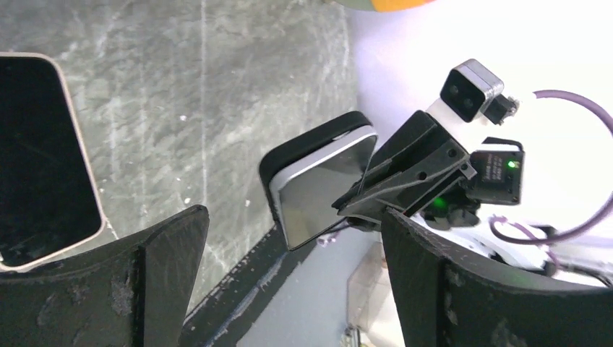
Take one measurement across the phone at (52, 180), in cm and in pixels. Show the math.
Real size: about 15.2 cm
Opposite edges: (52, 61), (52, 256)
Size in pixels = 256 - 61 = 195 px
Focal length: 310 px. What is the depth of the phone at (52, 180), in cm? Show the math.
Depth = focal length * real size / size in pixels = 310 * 15.2 / 195 = 24.2 cm
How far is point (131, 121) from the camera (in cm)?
29.7
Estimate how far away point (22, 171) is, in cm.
22.3
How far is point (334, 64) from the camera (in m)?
0.63
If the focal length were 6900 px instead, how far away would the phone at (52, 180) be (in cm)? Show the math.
Depth = focal length * real size / size in pixels = 6900 * 15.2 / 195 = 537.8 cm
